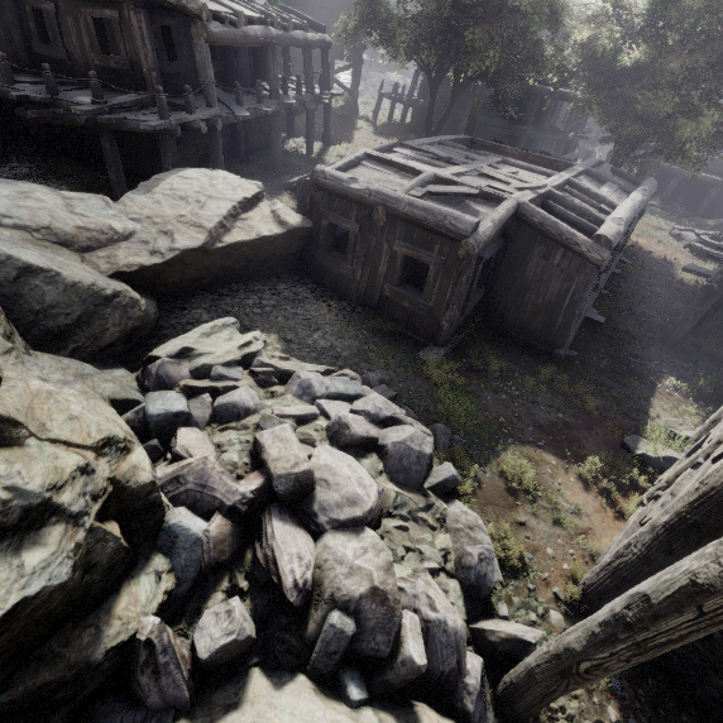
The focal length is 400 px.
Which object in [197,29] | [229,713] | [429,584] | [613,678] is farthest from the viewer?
[197,29]

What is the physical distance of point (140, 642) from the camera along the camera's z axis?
3.62m

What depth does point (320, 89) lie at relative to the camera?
20.7 metres

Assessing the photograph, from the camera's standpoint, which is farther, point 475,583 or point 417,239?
point 417,239

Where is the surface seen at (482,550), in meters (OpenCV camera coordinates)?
(1.60, 2.51, 5.40)

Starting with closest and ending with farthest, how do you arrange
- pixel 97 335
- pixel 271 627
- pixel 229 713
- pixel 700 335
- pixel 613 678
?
pixel 229 713 → pixel 271 627 → pixel 613 678 → pixel 97 335 → pixel 700 335

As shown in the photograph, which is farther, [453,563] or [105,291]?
[105,291]

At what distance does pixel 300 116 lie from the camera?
28240 millimetres

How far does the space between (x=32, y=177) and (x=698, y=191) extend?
37.4 meters

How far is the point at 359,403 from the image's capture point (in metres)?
6.98

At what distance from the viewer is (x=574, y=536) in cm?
668

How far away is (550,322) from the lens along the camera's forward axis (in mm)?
10481

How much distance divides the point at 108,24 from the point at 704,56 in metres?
26.9

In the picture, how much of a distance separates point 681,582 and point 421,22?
85.4 feet

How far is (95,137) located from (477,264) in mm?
14519

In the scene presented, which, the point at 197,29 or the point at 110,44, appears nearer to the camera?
the point at 197,29

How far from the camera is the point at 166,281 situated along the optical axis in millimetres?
8693

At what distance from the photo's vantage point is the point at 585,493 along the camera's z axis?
7535mm

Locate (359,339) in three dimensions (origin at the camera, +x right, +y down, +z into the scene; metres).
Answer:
(-0.05, -0.55, 9.83)

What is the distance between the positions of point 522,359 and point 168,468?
8.59 metres

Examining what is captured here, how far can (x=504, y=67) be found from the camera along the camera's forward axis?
21912mm

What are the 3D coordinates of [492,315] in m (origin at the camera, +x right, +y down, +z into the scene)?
(3.63, -1.29, 11.27)

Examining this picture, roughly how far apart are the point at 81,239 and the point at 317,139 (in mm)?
19800
